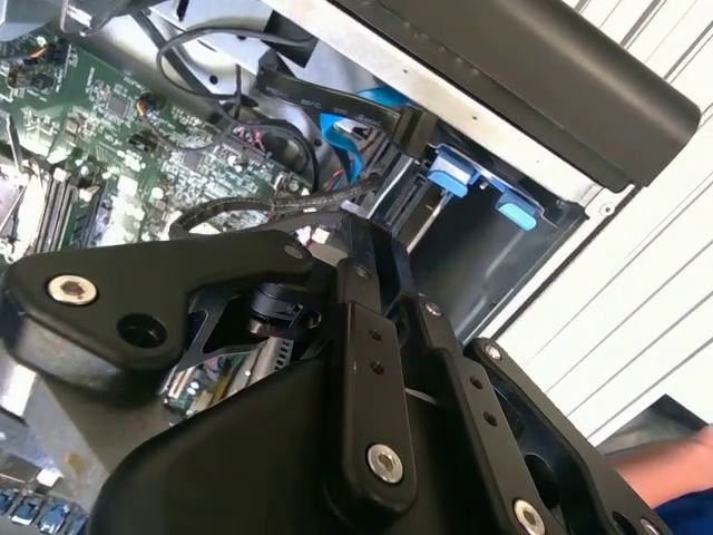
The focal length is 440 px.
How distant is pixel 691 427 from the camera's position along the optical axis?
764mm

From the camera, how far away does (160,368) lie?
68 millimetres

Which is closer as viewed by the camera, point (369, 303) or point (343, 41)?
point (369, 303)

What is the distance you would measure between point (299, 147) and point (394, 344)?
238 millimetres

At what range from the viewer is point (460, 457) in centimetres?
7.8

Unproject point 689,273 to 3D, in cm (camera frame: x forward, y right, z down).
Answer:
(35.6, 27.2, 0.7)

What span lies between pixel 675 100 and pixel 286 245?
0.139 meters

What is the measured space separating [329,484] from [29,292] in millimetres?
53

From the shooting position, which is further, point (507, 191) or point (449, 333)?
point (507, 191)

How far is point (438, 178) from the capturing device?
16.7 cm

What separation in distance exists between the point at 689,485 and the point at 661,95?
0.634m

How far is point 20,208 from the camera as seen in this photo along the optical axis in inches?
13.35

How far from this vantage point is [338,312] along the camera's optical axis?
0.326 feet

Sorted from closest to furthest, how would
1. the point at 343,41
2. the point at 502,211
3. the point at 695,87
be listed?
the point at 343,41, the point at 502,211, the point at 695,87

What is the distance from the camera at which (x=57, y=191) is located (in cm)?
31.8

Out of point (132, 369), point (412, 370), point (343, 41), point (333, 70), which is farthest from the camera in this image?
point (333, 70)

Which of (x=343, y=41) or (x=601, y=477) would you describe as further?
(x=343, y=41)

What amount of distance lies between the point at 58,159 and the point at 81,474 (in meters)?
0.330

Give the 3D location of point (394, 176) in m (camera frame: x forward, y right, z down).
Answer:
(0.181, 0.016, -0.036)

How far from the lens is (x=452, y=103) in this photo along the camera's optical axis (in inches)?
5.72

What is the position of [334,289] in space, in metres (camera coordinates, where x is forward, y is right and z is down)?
(0.112, -0.005, 0.006)

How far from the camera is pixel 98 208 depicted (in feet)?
1.101

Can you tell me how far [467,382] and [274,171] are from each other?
252 mm
